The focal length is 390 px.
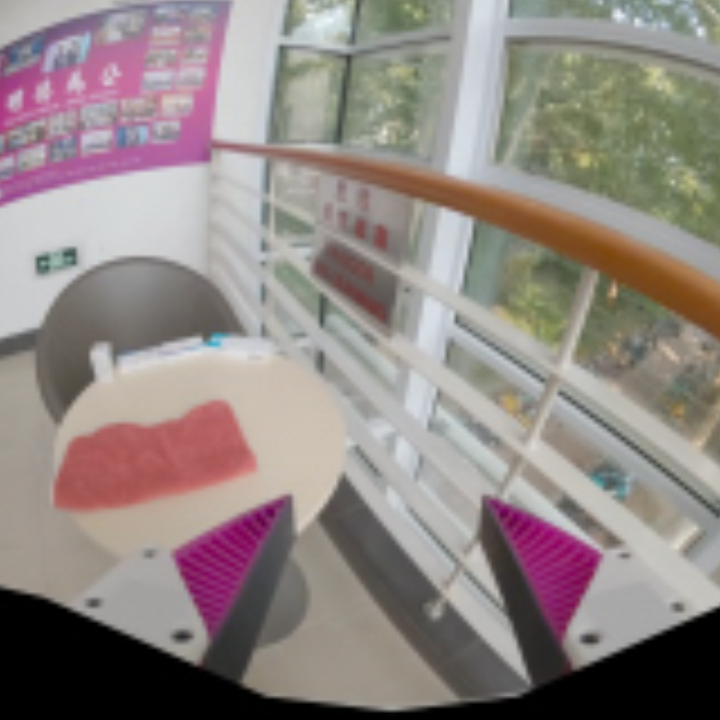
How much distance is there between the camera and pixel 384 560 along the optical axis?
1.288 metres

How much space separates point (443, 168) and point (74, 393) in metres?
1.712

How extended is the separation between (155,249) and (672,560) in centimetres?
284.2

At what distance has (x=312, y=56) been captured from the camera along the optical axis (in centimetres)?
216.2

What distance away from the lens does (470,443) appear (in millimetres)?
2284

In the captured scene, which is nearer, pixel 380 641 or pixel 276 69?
pixel 380 641

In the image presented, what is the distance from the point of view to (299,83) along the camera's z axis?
225.6 cm

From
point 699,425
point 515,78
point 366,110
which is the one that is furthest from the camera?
point 366,110

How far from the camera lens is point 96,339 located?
3.933ft

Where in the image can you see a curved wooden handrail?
(564, 222)

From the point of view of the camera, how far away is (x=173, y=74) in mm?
1700

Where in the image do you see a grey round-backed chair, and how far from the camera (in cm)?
(123, 317), 126.9 cm

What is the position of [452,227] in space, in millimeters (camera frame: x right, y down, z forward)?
(436, -639, 1783)

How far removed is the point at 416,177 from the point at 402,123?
1.841 m

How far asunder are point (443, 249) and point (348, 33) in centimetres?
195.1

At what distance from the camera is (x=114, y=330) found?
1.247 metres

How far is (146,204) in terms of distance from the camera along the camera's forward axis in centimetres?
211.2

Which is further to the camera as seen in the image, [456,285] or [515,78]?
[456,285]

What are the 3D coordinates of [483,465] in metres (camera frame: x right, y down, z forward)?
(0.735, 0.640, 2.231)

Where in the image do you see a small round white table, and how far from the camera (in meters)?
(285, 425), 0.724 meters

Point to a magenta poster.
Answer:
(69, 87)

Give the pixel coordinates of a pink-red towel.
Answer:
(159, 452)
